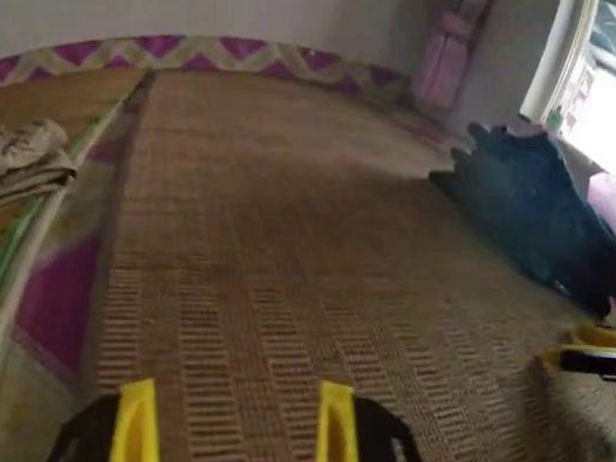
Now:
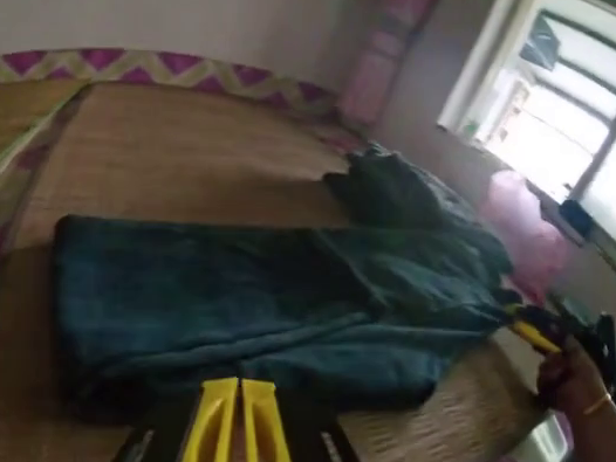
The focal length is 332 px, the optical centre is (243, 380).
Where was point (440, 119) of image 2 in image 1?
[522, 108]
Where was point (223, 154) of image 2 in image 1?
[320, 147]
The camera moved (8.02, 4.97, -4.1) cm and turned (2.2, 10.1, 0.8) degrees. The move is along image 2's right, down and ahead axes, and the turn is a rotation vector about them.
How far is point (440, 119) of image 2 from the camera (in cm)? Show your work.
Same point in image 1: (522, 108)
Lens distortion: too large to triangulate
Depth ≈ 91.4 cm
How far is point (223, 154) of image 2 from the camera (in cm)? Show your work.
Same point in image 1: (320, 147)
Lens distortion: too large to triangulate
Depth ≈ 56.1 cm
